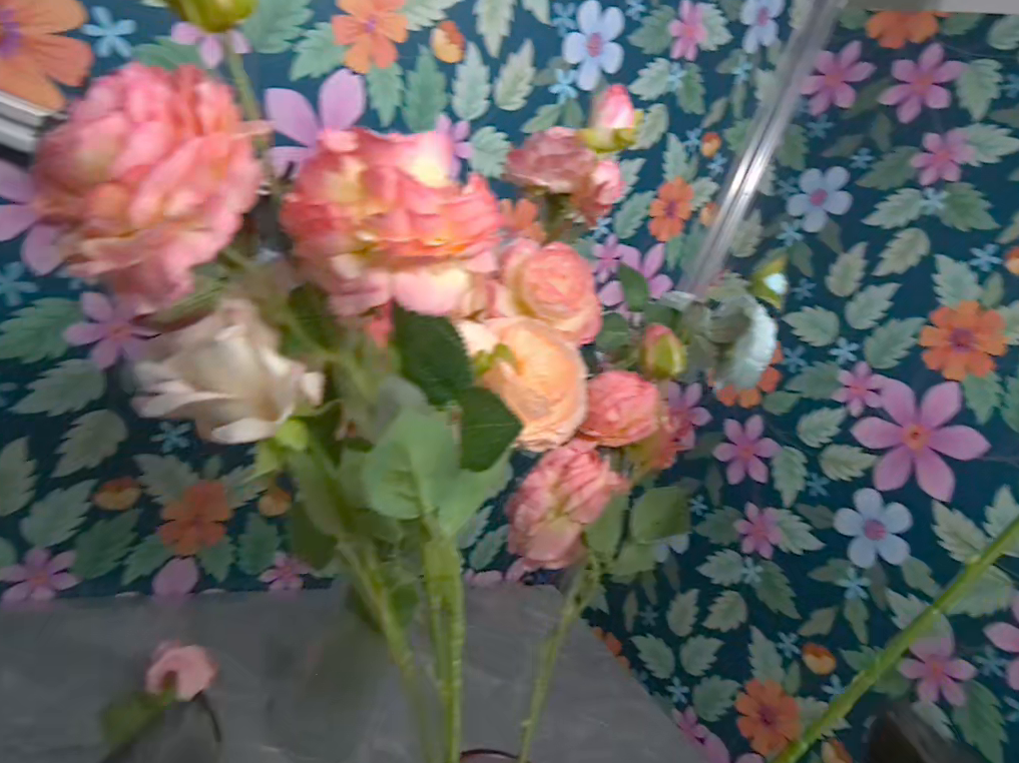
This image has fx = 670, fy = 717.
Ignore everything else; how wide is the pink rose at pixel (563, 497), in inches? 1.7 inches
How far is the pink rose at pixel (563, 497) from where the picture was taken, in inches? 15.1 inches
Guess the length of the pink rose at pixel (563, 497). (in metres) 0.071 metres
